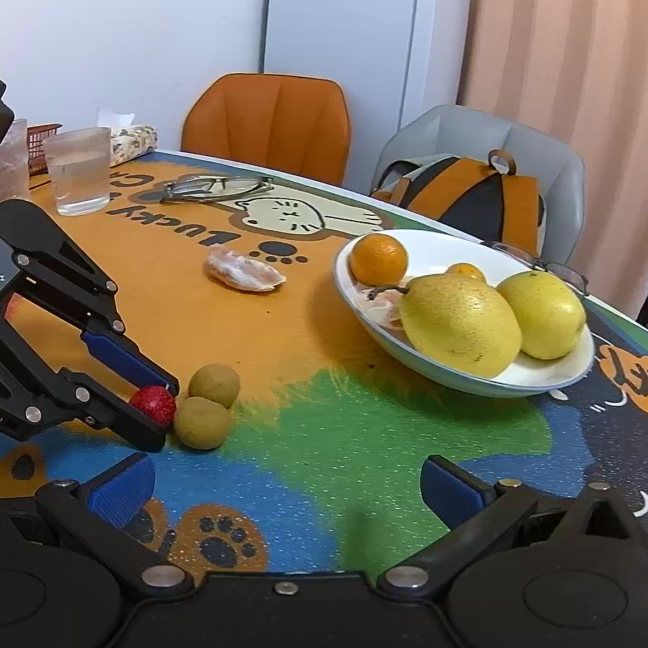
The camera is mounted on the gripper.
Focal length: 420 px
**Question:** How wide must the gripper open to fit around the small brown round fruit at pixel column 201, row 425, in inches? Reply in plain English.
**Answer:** A grasp on the small brown round fruit at pixel column 201, row 425 requires a jaw opening of about 1.0 inches.

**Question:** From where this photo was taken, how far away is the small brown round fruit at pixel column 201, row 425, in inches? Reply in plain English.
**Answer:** Measured from the camera, the small brown round fruit at pixel column 201, row 425 is 7.4 inches away.

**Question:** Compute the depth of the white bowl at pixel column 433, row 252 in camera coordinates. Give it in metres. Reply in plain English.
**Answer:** The white bowl at pixel column 433, row 252 sits 0.344 metres from the camera.

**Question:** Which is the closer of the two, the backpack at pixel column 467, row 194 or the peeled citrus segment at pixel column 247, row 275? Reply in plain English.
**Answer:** Measured from the camera, the closer of the backpack at pixel column 467, row 194 and the peeled citrus segment at pixel column 247, row 275 is the peeled citrus segment.

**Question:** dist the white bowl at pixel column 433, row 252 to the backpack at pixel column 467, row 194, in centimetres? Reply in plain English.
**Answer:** The real-world distance between the white bowl at pixel column 433, row 252 and the backpack at pixel column 467, row 194 is approximately 43.6 centimetres.

